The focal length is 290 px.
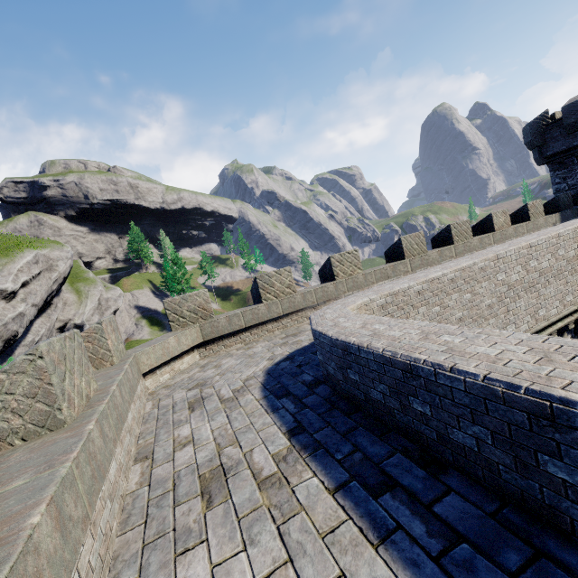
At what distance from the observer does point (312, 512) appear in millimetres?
2576

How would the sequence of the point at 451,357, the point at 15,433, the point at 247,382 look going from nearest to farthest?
the point at 451,357, the point at 15,433, the point at 247,382

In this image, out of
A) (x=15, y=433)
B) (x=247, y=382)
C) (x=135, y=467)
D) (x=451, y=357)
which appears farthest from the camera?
(x=247, y=382)

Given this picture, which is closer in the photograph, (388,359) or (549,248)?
(388,359)

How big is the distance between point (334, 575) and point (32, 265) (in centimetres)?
4485

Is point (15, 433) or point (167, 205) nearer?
point (15, 433)

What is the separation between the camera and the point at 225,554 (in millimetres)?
2404

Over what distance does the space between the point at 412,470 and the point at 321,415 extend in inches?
59.5

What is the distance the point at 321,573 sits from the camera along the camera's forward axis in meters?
2.05

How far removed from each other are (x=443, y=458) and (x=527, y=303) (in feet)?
26.0

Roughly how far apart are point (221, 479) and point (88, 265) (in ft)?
271

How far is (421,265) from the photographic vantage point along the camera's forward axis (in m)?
12.1

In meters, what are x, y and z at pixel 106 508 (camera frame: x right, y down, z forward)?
(-1.80, 2.15, 2.84)

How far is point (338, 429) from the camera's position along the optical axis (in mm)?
3658

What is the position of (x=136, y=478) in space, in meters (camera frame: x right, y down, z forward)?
(-1.98, 2.46, 3.76)

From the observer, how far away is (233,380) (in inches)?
249

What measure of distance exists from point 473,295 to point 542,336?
18.4 ft

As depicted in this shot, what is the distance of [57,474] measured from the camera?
228cm

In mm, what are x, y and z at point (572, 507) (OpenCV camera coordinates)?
(1769, 1363, 1806)

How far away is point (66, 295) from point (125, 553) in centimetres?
5404

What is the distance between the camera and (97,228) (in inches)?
2793

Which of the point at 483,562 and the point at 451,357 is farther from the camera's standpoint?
the point at 451,357

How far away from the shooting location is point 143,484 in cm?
360
